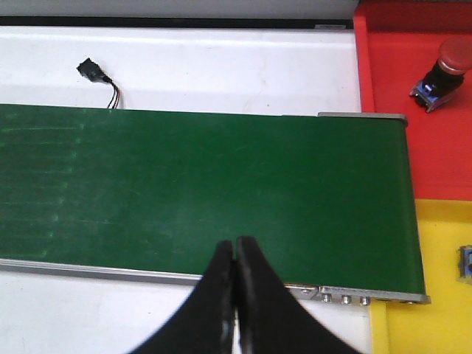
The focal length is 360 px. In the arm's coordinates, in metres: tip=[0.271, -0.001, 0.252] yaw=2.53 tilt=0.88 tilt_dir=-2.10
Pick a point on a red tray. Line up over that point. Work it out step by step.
Red tray: pixel (400, 35)
Where the gripper would land: (265, 325)
Gap right in the image ≈ 0.183 m
Gap up in the image ≈ 0.325 m
Image right, in the arm's axes = (cos(yaw), sin(yaw)) = (cos(2.53), sin(2.53)) = (-0.819, 0.574)
Image up, in the arm's axes = (-sin(yaw), cos(yaw)) = (-0.574, -0.819)
Move = gap right · image right + gap up · image up = 0.183 · (-0.819, 0.574) + 0.325 · (-0.574, -0.819) = (-0.336, -0.161) m
Target = tip + move = (0.271, -0.001) + (-0.336, -0.161) = (-0.065, -0.162) m
Distance to move = √((-0.336)² + (-0.161)²) = 0.373 m
Lined up before the move (within 0.02 m)? 0.373 ≥ 0.02, so no
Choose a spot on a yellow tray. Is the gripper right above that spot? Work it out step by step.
Yellow tray: pixel (433, 328)
Where the gripper would land: (265, 325)
Gap right in the image ≈ 0.138 m
Gap up in the image ≈ -0.001 m
Image right, in the arm's axes = (cos(yaw), sin(yaw)) = (cos(2.53), sin(2.53)) = (-0.819, 0.574)
Image up, in the arm's axes = (-sin(yaw), cos(yaw)) = (-0.574, -0.819)
Move = gap right · image right + gap up · image up = 0.138 · (-0.819, 0.574) + (-0.001) · (-0.574, -0.819) = (-0.112, 0.080) m
Target = tip + move = (0.271, -0.001) + (-0.112, 0.080) = (0.159, 0.079) m
Distance to move = √((-0.112)² + 0.080²) = 0.138 m
Lined up (within 0.02 m)? 0.138 ≥ 0.02, so no
